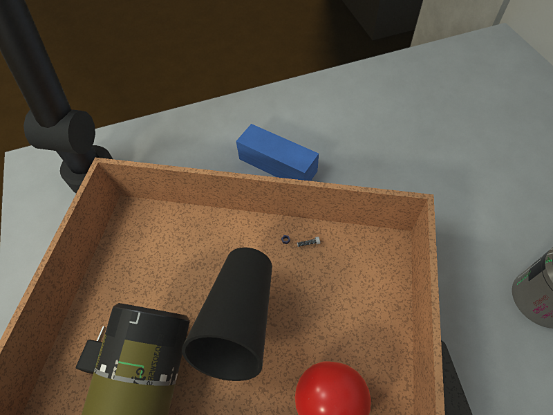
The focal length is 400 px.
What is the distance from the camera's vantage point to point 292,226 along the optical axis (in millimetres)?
505

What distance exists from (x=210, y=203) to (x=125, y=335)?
213 millimetres

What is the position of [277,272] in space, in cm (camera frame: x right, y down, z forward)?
(0.1, 7.7, 47.2)

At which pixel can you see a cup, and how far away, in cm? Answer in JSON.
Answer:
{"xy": [233, 319], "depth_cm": 33.4}

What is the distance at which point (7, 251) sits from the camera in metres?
0.509

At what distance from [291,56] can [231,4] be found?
47.8 cm

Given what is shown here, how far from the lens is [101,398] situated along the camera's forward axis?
33.4cm

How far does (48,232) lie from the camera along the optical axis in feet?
1.710

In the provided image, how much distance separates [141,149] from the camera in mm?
592

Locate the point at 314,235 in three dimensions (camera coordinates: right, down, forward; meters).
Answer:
(0.047, 0.035, 0.497)

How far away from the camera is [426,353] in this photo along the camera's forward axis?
0.369 m

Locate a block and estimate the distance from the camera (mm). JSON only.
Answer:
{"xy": [276, 154], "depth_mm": 525}

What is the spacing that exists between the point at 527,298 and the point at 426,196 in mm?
148

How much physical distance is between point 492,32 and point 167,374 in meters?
0.749

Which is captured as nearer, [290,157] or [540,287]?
[540,287]

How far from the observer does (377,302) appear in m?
0.448

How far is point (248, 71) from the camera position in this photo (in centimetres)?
160.0

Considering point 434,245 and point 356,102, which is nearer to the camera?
point 434,245

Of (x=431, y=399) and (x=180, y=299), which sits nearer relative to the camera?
(x=431, y=399)
